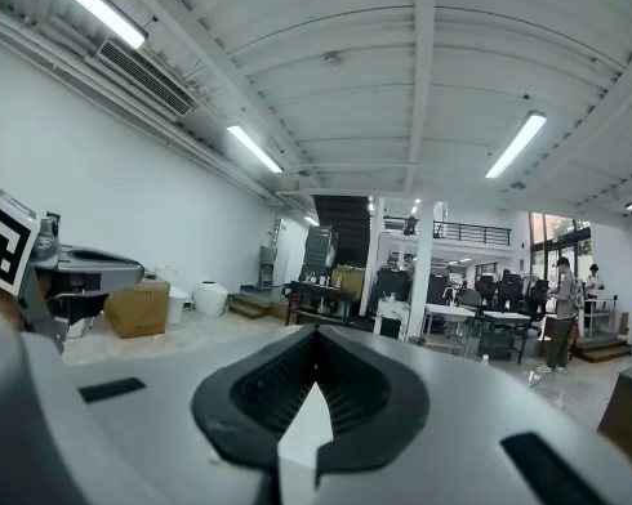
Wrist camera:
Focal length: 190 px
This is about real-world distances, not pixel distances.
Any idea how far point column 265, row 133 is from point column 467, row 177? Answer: 2.98m
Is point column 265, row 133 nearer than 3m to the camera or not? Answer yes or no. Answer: yes
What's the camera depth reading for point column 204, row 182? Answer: 2.93m
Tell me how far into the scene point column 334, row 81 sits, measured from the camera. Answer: 1.38m
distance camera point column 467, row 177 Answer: 2.31m
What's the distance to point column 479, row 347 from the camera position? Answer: 2.50m
